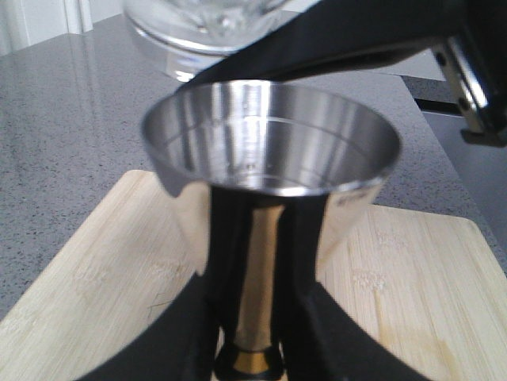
Input: fingers -> the jigger: lateral, vertical, depth? Reply in plain English.
Output: The fingertips need to go 0.004 m to the right, 0.040 m up and 0.008 m back.
